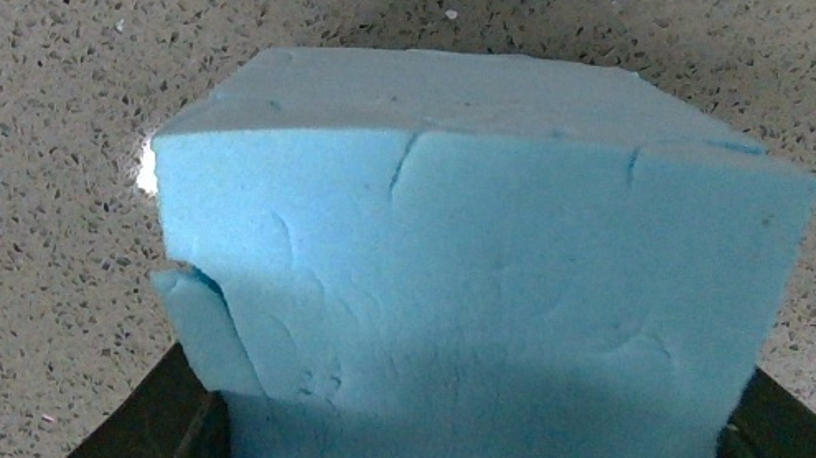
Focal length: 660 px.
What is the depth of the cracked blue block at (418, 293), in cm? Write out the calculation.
Physical span ≈ 6.0 cm
Endpoints: (160, 293), (782, 293)
Apparent span = 782 − 160 = 622 px
Depth = focal length × physical span / apparent span = 660 × 6.0 / 622 = 6.4 cm
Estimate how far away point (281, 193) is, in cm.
6.3
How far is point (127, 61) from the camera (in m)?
0.183
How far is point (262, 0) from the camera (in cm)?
18.2
